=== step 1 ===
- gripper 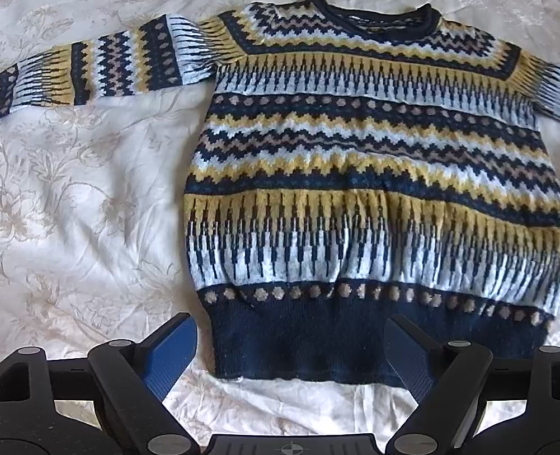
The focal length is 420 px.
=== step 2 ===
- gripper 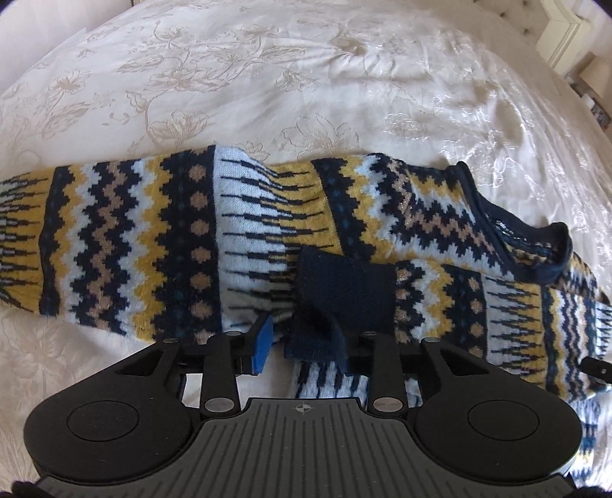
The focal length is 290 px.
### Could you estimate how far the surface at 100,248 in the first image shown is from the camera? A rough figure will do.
36 centimeters.

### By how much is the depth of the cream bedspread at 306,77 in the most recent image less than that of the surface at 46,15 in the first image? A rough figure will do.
28 centimeters.

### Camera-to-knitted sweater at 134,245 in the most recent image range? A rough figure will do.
15 centimeters.

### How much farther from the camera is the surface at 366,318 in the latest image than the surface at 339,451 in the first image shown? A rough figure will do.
10 centimeters.

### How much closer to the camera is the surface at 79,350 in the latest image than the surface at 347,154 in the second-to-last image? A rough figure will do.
25 centimeters.

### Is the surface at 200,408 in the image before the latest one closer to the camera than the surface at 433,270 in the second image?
Nope.

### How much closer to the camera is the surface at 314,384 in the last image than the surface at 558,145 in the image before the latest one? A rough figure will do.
27 centimeters.

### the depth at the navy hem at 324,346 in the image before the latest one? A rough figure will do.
33 centimeters.

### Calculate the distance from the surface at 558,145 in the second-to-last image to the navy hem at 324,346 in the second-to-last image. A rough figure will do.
36 centimeters.

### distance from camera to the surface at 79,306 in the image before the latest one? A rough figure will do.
33 centimeters.

